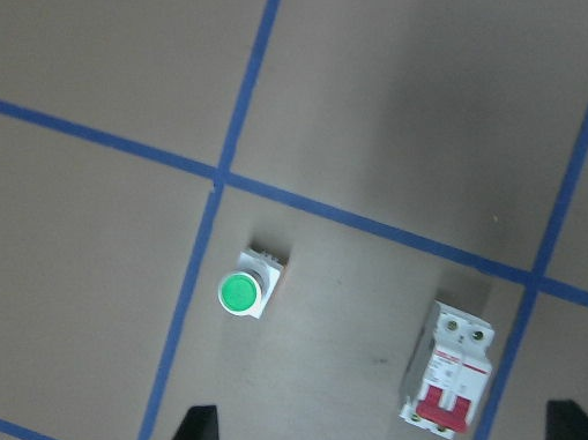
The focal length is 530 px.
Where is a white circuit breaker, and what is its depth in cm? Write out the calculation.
Location: (448, 371)
Opposite edges: (425, 430), (471, 315)
Size in pixels = sqrt((471 - 425)^2 + (430 - 315)^2) = 124 px
True size: about 7.8 cm
Distance from the camera = focal length * true size / size in pixels = 530 * 7.8 / 124 = 33.3 cm
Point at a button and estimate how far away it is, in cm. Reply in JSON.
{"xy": [243, 291], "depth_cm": 33.4}
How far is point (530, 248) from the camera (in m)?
0.379
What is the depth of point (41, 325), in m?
0.410
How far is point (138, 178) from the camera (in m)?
0.399
